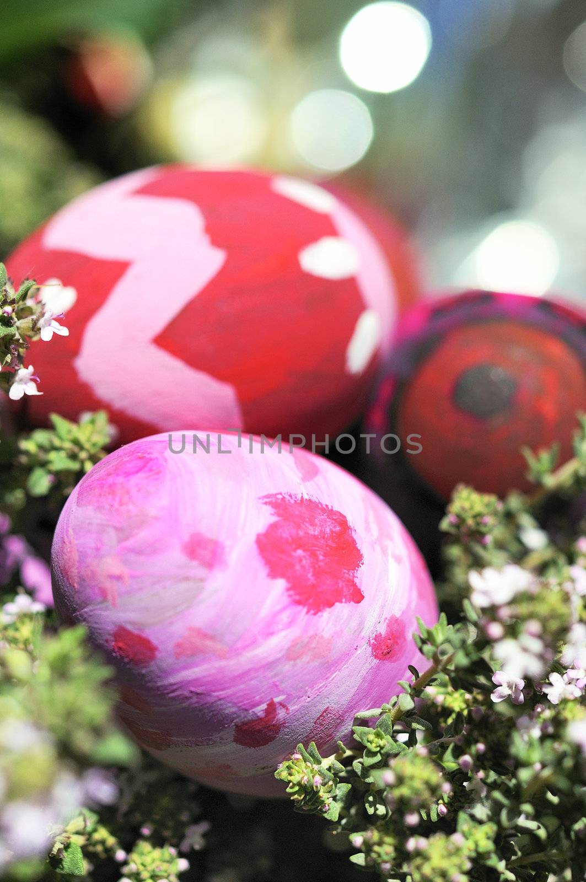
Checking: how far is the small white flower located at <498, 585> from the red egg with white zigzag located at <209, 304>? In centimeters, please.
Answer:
Roughly 6.0 cm.
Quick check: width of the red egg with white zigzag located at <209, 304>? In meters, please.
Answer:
Roughly 0.038 m.
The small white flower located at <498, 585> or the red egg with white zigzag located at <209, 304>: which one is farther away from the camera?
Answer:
The red egg with white zigzag.
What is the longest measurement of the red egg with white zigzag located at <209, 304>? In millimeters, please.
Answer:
Roughly 57 mm.
